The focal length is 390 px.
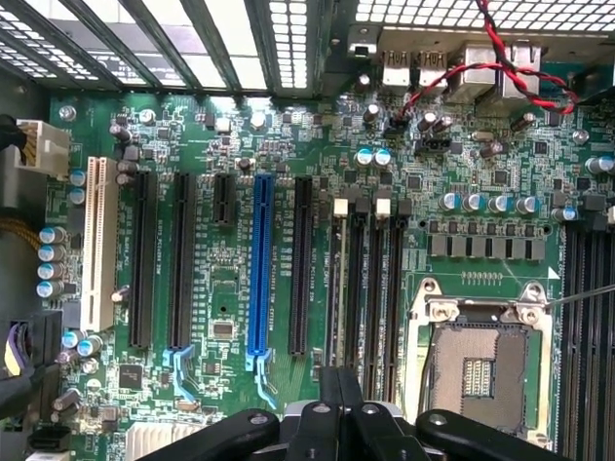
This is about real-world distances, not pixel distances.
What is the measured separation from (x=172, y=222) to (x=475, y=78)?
6.30 inches

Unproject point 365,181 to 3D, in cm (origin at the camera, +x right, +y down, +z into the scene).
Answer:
(3.0, -2.6, 20.2)

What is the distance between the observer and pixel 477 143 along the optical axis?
20.3 centimetres

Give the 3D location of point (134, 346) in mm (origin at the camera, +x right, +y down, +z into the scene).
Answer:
(-88, 59, 192)

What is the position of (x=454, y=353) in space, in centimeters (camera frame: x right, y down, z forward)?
(7.7, 6.4, 19.9)

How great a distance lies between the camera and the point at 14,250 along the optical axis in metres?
0.187

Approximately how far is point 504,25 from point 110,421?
26.6 centimetres

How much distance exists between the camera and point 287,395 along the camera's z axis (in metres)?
0.200

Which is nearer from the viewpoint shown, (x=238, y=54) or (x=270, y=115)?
(x=238, y=54)

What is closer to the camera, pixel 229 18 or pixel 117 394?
pixel 229 18

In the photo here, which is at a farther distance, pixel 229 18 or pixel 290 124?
pixel 290 124

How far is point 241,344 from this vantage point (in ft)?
0.657

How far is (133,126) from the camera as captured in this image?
20.2 cm

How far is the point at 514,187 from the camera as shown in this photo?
0.202m

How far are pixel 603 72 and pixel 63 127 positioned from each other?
0.895 feet

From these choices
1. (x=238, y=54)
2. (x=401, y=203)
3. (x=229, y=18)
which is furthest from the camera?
(x=401, y=203)

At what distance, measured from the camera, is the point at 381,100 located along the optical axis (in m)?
0.202

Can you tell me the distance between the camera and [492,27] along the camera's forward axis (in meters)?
0.094

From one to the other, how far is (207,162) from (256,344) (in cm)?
9.8

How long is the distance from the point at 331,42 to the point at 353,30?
0.54 inches

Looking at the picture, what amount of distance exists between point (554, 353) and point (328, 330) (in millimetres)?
121

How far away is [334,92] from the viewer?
0.203 metres

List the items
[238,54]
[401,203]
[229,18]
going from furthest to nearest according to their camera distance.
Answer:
[401,203] → [238,54] → [229,18]
